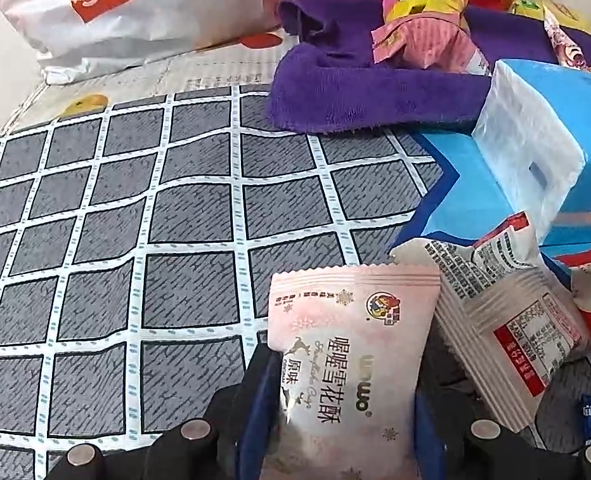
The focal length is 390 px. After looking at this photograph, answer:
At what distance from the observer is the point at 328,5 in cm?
31.9

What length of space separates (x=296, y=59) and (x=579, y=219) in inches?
6.43

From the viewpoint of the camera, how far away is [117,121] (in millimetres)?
217

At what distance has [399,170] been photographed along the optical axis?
0.589 ft

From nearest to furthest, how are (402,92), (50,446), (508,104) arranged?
1. (50,446)
2. (508,104)
3. (402,92)

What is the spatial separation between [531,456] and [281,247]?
11.7 centimetres

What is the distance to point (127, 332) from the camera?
13.0 centimetres

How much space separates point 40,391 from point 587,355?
0.20m

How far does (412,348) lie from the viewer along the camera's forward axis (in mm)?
95

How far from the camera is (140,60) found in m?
0.32

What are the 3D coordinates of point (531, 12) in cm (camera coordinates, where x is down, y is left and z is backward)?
(-26.1, -25.4, -32.3)

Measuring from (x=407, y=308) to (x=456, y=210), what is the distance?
3.29 inches

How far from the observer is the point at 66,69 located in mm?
309

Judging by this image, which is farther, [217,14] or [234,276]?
[217,14]

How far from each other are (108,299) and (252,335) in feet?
0.21

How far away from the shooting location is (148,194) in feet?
0.59

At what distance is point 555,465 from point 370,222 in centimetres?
11.9

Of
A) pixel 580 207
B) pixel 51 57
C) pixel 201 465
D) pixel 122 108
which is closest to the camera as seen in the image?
pixel 201 465

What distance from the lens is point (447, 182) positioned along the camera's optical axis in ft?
0.58

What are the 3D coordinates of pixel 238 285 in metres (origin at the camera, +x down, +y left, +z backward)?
(0.017, 0.021, -0.144)

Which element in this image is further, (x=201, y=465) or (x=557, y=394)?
(x=557, y=394)

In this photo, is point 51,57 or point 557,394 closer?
point 557,394

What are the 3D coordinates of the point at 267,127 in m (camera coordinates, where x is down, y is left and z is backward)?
(-0.063, 0.016, -0.211)
